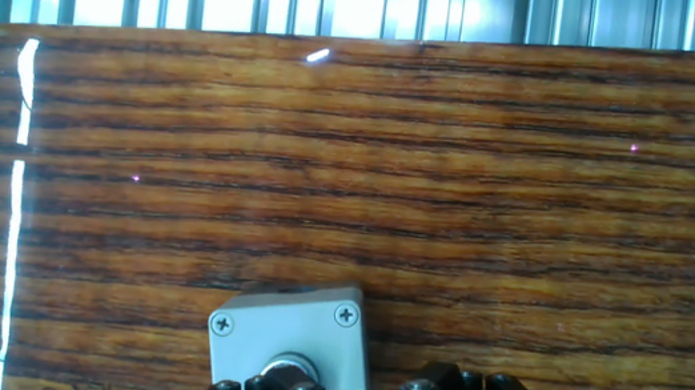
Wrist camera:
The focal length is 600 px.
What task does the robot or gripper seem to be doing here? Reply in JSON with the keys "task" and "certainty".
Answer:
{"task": "possibly approaching or pressing the control on the grey box", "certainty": "low"}
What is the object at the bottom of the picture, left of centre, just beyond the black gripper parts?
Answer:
A light grey box with corner screws
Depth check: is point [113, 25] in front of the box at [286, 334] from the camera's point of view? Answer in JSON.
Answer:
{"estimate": false}
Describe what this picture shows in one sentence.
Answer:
A dark-grained brown wooden surface is seen from above, with a light grey screwed-down box at the bottom partly hidden by black gripper parts, and shiny ribbed metal along the top edge.
